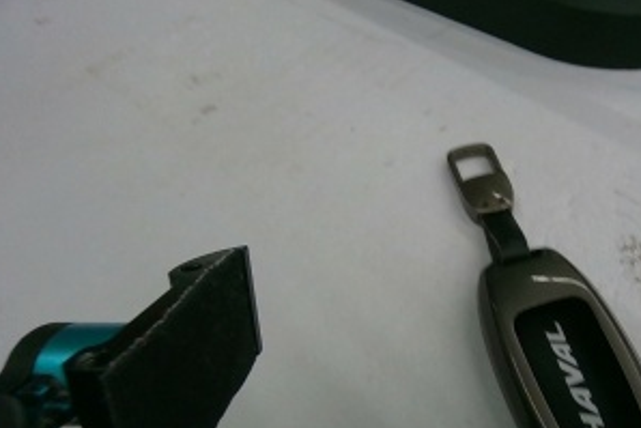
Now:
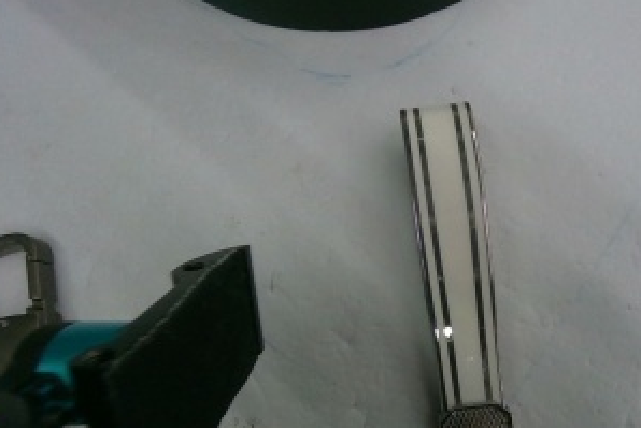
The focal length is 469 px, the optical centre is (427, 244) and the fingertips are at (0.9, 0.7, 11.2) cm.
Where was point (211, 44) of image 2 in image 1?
[561, 75]
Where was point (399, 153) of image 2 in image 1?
out of view
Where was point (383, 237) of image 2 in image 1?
out of view
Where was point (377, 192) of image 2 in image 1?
out of view
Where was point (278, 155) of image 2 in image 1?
[614, 119]
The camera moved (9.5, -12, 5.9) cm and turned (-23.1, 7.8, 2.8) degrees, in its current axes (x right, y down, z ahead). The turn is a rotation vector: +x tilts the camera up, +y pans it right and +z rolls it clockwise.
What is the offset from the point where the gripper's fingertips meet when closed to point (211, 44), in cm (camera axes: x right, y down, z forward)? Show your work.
Match in image 1: (561, 75)
Lens distortion: small
Without the rotation = (561, 75) rotated by (23.1, -7.8, -2.8) degrees = (505, -188)
Parallax in x = 505 − 211 = 294 px
Pixels from centre = 505 − 427 = 78 px
Depth = (focal length × move right − pixels from centre × move ahead) ÷ parallax = (469 × 9.5 − 78 × 5.9) ÷ 294 = (4455.5 − 460.2) ÷ 294 = 3995.3 ÷ 294 = 13.6 cm
Right of the camera = (x − centre x) × depth ÷ focal length = (211 − 427) × 13.6 ÷ 469 = -6.3 cm
Down from the camera = (y − centre y) × depth ÷ focal length = (44 − 244) × 13.6 ÷ 469 = -5.8 cm
Offset = (right, down, depth) − fingertips = (-6.3, -5.8, 13.6) − (0.9, 0.7, 11.2) = (-7.2, -6.5, 2.4) cm
Between the fingers? no
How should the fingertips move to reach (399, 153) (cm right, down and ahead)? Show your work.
Match in image 1: out of view, so can't triangulate
Estimated depth ≈ 12.8 cm
Right of the camera = (x − centre x) × depth ÷ focal length = (399 − 427) × 12.8 ÷ 469 = -0.8 cm
Down from the camera = (y − centre y) × depth ÷ focal length = (153 − 244) × 12.8 ÷ 469 = -2.5 cm
Offset = (right, down, depth) − fingertips = (-0.8, -2.5, 12.8) − (0.9, 0.7, 11.2) = (-1.7, -3.2, 1.6) cm
Between the fingers? no
